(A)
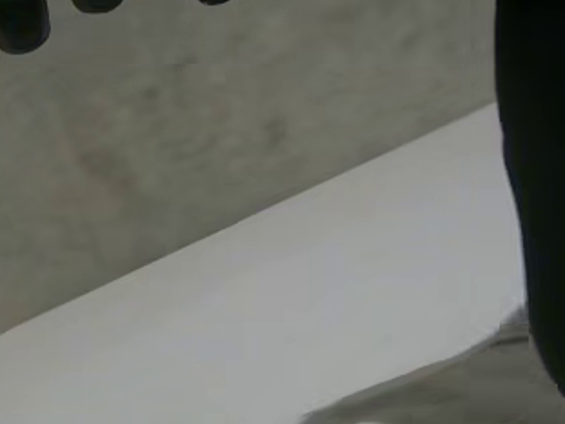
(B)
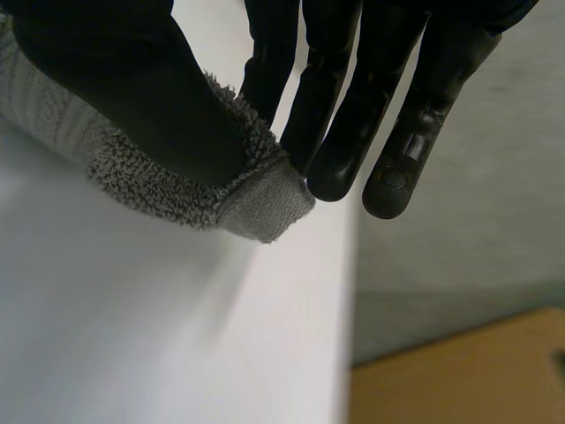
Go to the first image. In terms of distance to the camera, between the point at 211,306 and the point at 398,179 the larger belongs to the point at 398,179.
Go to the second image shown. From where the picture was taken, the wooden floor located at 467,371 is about 79.9 cm away.
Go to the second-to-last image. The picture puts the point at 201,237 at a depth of 72.3 cm.
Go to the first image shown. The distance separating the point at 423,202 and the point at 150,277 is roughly 25.4 cm.
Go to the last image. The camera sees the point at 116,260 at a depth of 17.6 cm.
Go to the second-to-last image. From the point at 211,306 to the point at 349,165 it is 32.9 cm.
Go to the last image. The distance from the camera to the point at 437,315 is 88.2 cm.
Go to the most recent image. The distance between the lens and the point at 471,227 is 71.8 cm.
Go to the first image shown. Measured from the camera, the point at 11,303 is 63.9 cm away.
